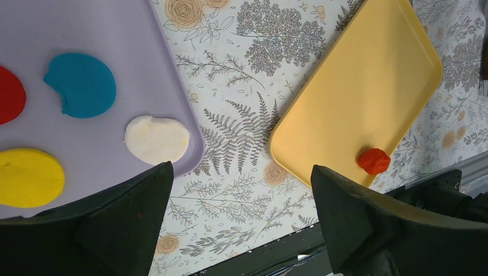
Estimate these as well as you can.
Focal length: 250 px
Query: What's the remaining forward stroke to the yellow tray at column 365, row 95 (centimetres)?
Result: 22.2 cm from the fingertips.
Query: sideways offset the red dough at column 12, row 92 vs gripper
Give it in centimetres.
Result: About 20.6 cm to the left.
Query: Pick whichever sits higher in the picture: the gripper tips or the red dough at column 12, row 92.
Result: The red dough at column 12, row 92 is higher in the picture.
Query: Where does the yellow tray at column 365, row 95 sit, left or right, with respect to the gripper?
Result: Right, no doubt.
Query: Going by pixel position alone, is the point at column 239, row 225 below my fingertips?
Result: Yes.
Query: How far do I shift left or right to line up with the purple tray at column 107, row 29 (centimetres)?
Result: My estimate is 13.2 cm to the left.
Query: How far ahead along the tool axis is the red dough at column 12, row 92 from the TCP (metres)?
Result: Looks like 0.093 m.
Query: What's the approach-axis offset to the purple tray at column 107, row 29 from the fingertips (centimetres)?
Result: It's 15.4 cm.
